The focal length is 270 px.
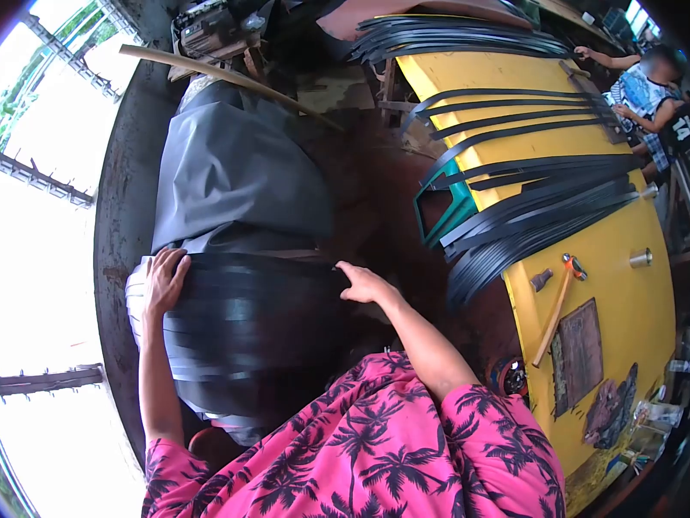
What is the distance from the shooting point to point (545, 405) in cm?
51.2

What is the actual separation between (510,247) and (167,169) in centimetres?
106.9

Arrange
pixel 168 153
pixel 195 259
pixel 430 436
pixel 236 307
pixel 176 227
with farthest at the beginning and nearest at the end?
pixel 168 153 > pixel 176 227 > pixel 236 307 > pixel 195 259 > pixel 430 436

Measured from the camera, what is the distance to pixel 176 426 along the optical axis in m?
0.301

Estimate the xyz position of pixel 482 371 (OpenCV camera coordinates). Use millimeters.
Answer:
(770, 615, 1236)

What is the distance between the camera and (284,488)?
0.192 metres

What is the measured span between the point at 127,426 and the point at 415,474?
0.837 m

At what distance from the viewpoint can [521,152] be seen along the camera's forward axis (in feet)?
2.130

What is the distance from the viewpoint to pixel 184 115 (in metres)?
0.697

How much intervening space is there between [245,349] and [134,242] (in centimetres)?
65.7

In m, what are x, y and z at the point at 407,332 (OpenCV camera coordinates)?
(0.106, 0.122, 0.427)

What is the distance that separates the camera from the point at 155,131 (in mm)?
1036

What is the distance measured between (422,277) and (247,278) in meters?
0.942

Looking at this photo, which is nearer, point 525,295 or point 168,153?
point 525,295

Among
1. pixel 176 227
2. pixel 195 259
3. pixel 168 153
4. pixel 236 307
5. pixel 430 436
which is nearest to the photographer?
pixel 430 436

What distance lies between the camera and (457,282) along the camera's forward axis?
700 mm

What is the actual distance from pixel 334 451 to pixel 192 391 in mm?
444

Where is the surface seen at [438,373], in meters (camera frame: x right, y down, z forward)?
(0.143, 0.170, 0.355)

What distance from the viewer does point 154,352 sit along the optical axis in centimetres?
35.4

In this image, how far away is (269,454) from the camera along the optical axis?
0.270 metres

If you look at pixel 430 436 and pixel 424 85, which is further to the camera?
pixel 424 85

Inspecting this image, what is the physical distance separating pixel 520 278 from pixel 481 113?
20.84 inches

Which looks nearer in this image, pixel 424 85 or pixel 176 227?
pixel 176 227
